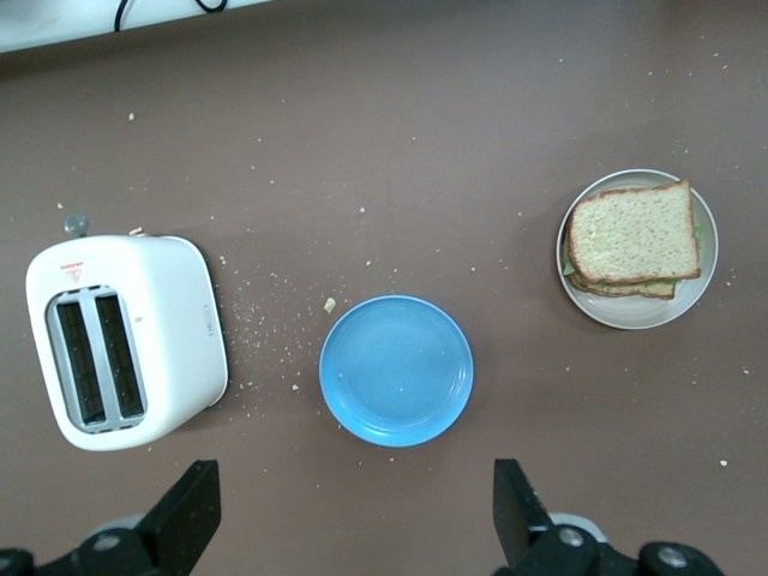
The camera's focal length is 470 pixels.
Horizontally, the toaster @ (124,315) is offset from the gripper to the left.
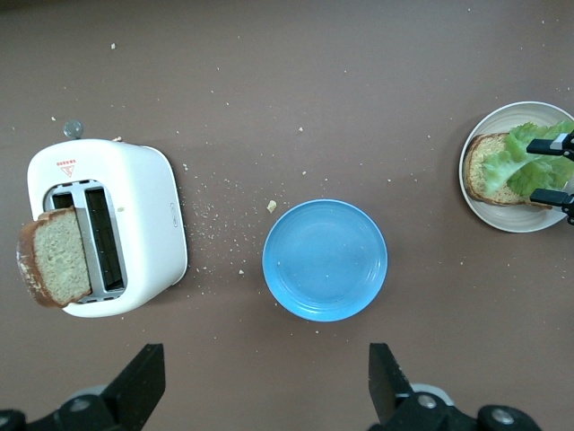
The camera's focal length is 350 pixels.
Horizontally, the bread @ (50,256) is offset from the gripper to the left.
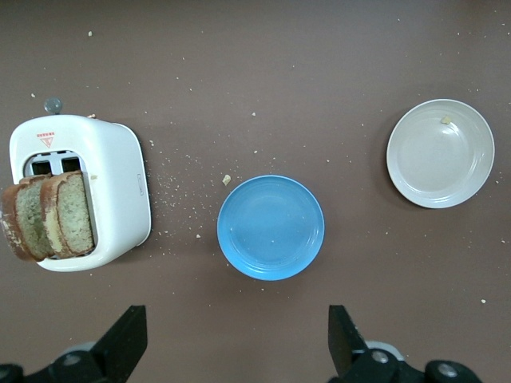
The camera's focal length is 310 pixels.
Horizontally, the bread @ (20,217) is offset from the gripper to the left.
